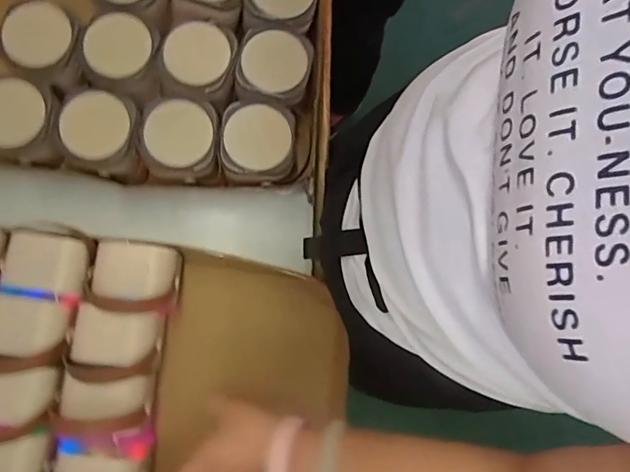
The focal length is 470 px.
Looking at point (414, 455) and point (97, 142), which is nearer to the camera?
point (414, 455)

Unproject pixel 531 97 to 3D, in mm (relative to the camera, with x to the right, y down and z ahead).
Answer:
(96, -62, 225)

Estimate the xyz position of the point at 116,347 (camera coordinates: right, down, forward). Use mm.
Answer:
(-208, 116, 465)

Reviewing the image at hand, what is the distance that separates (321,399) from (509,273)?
427mm

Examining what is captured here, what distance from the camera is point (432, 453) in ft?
1.223

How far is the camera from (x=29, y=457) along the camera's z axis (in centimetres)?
43.3

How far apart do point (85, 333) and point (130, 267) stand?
8.2cm

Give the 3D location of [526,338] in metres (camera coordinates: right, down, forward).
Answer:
(0.097, 0.048, 0.227)

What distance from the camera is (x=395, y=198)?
35.8cm

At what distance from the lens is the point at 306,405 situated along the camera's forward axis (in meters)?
0.594

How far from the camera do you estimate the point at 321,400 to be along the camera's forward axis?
59.8cm

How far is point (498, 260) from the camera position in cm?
23.6

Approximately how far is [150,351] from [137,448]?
99 millimetres

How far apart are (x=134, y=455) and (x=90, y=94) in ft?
1.300

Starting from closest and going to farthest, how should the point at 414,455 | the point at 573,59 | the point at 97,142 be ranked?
the point at 573,59 < the point at 414,455 < the point at 97,142

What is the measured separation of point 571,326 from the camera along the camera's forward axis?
19.8 cm

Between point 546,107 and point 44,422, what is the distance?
499mm

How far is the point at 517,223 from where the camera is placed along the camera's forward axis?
22.2 cm

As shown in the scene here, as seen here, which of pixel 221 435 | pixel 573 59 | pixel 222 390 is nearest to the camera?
pixel 573 59

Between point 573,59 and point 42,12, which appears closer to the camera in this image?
point 573,59

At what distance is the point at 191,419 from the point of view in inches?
21.52

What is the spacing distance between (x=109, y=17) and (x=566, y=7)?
0.504 m

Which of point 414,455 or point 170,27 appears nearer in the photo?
point 414,455
